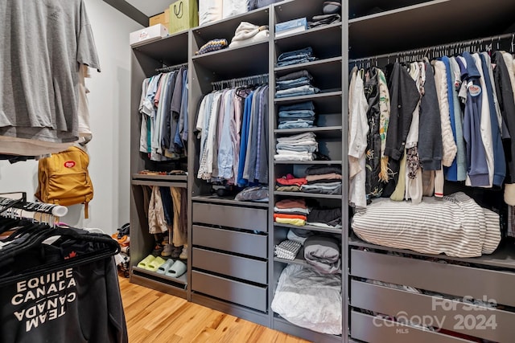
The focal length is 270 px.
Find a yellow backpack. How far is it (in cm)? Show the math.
Position in the image: (65, 178)
Edge pixels: (64, 205), (67, 149)
Apparent size = sqrt((67 - 64)**2 + (205 - 149)**2) = 56 px
True size ~ 48.5 cm
Distance from the camera = focal length * true size / apparent size = 270 * 48.5 / 56 = 233.8 cm
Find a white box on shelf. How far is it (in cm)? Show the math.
Position in the image: (148, 34)
Edge pixels: (129, 40), (167, 28)
Apparent size = sqrt((167 - 129)**2 + (40 - 28)**2) = 40 px
True size ~ 35.7 cm
Distance from the camera = focal length * true size / apparent size = 270 * 35.7 / 40 = 241.0 cm
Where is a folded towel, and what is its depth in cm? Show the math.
Position in the image: (249, 34)
Edge pixels: (231, 40), (267, 29)
Apparent size = sqrt((267 - 231)**2 + (40 - 29)**2) = 38 px
True size ~ 28.8 cm
Distance from the camera = focal length * true size / apparent size = 270 * 28.8 / 38 = 204.6 cm
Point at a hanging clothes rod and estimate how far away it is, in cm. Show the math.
Position in the image: (240, 82)
Edge pixels: (212, 85), (267, 77)
Apparent size = sqrt((267 - 212)**2 + (85 - 77)**2) = 56 px
True size ~ 51.4 cm
Distance from the camera = focal length * true size / apparent size = 270 * 51.4 / 56 = 247.8 cm
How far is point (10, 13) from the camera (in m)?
1.248
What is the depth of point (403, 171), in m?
1.718
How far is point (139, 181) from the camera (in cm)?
250.5
